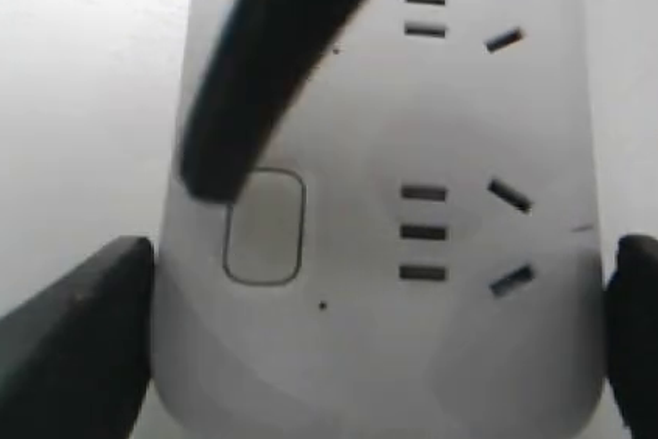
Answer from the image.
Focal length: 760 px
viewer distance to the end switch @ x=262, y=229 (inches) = 4
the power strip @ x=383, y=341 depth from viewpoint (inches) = 4
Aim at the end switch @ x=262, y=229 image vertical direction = up
